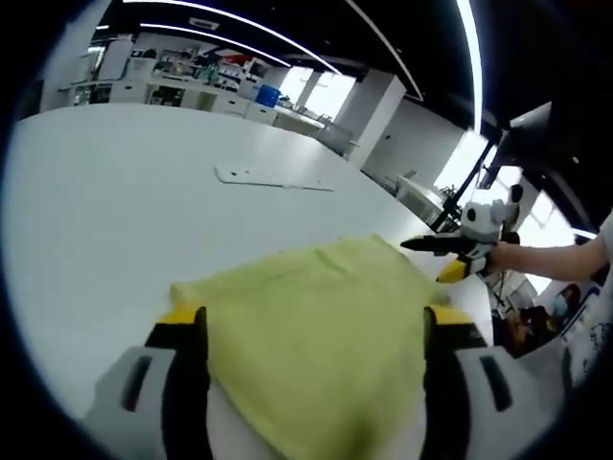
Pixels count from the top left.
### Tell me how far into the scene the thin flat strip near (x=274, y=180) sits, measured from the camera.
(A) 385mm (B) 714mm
A

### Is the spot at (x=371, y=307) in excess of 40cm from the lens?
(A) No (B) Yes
A

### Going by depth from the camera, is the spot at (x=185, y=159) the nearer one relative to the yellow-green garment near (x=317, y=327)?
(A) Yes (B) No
B

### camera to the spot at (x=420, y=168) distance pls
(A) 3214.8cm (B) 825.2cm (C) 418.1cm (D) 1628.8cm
C

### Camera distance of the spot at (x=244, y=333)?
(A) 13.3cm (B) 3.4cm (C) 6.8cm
A

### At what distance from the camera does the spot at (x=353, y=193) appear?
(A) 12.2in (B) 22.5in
B

